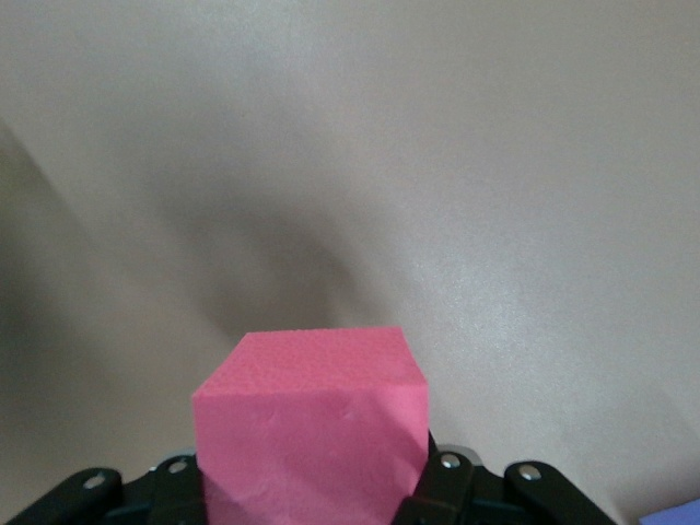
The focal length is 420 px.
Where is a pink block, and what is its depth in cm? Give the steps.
Pixel: (312, 416)
Edges: (195, 426), (427, 426)
Size in the image = 427 - 195 = 232 px
True size ~ 5.9 cm
Distance = focal length * true size / size in the image = 420 * 5.9 / 232 = 10.7 cm
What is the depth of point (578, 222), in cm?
24.5
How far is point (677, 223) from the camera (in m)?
0.242
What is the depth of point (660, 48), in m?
0.237
